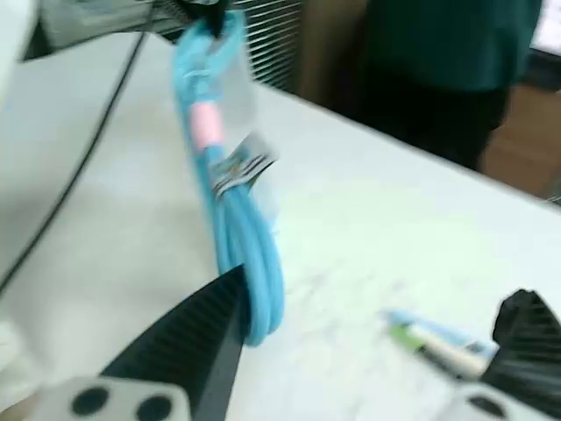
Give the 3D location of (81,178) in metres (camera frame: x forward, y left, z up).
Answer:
(0.422, 0.221, 0.034)

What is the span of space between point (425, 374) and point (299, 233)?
168mm

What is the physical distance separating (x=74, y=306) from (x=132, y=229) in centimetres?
8.8

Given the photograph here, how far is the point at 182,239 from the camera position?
1.258 feet

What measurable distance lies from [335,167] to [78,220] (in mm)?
284

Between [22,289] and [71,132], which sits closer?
[22,289]

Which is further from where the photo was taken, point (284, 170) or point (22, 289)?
point (284, 170)

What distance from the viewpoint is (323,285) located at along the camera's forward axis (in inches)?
14.25

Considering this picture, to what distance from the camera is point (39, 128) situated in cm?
46.9

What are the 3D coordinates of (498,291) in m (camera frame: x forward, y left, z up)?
(0.379, -0.199, -0.077)

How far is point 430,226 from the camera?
16.86 inches

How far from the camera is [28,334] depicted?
0.307m

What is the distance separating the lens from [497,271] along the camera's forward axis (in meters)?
0.396

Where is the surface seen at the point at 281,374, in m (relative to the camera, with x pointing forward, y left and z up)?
(0.303, 0.006, -0.125)

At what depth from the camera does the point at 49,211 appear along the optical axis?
0.388m

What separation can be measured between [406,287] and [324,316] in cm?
8.7

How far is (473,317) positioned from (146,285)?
0.291 m

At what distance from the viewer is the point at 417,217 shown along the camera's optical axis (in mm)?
436

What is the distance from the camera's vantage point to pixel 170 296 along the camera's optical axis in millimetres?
340

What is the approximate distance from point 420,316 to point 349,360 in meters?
0.080
